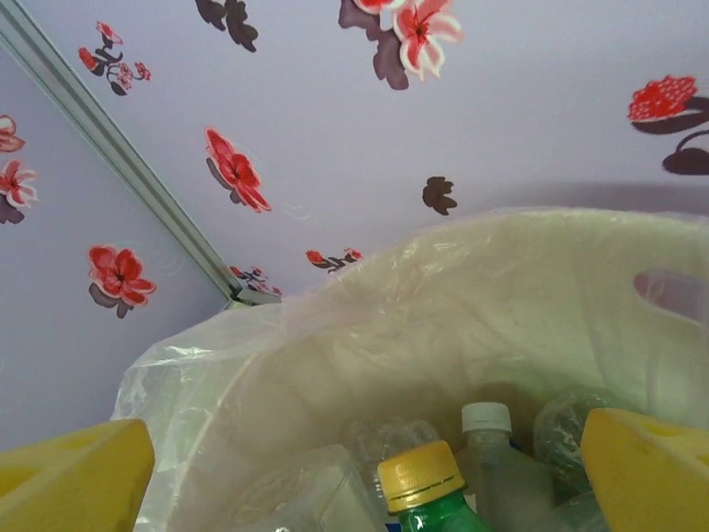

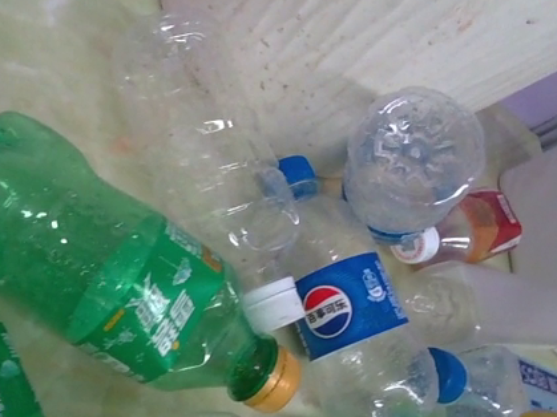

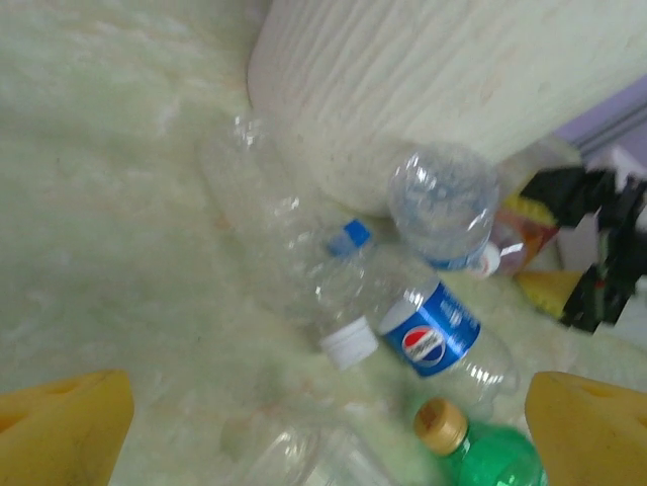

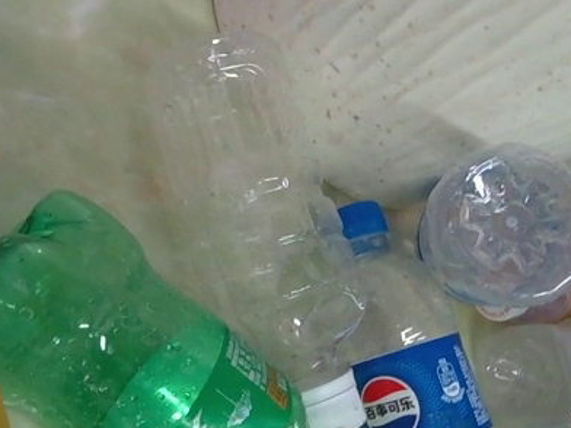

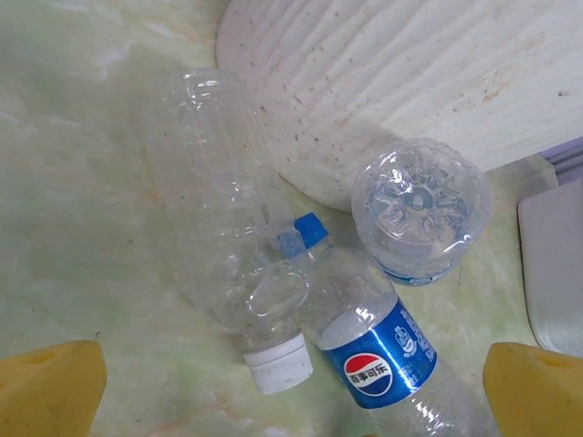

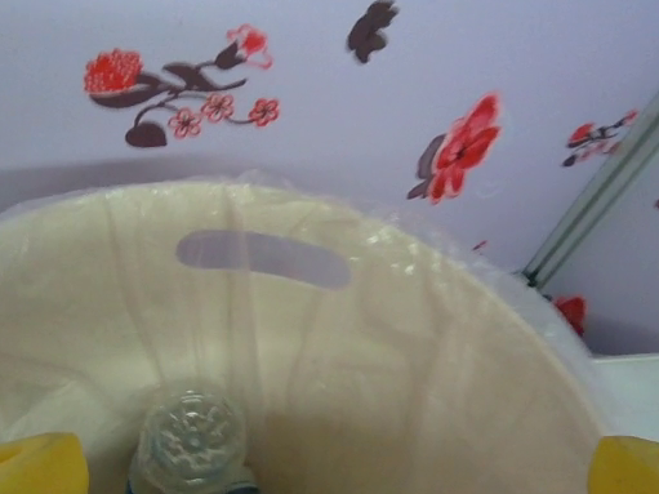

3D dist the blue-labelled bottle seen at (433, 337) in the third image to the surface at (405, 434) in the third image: 0.073 m.
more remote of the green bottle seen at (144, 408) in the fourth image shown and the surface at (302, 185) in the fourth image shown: The surface at (302, 185) in the fourth image shown.
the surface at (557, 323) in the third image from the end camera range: 0.353 m.
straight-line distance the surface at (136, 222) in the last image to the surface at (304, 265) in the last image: 0.085 m.
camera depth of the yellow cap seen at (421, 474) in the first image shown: 0.155 m.
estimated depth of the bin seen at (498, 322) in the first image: 0.258 m.
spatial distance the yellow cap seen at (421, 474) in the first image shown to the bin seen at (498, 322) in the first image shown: 0.127 m.
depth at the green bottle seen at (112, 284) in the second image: 0.172 m.
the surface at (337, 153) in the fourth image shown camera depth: 0.293 m.
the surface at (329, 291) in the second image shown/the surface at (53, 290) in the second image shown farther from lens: The surface at (329, 291) in the second image shown.
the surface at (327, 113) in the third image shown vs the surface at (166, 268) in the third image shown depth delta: 0.039 m.
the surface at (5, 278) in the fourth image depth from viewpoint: 0.148 m.
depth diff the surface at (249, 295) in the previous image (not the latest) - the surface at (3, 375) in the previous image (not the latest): 0.101 m.
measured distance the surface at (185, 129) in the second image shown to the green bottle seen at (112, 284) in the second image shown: 0.095 m.
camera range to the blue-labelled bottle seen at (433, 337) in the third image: 0.253 m.
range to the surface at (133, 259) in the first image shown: 0.654 m.
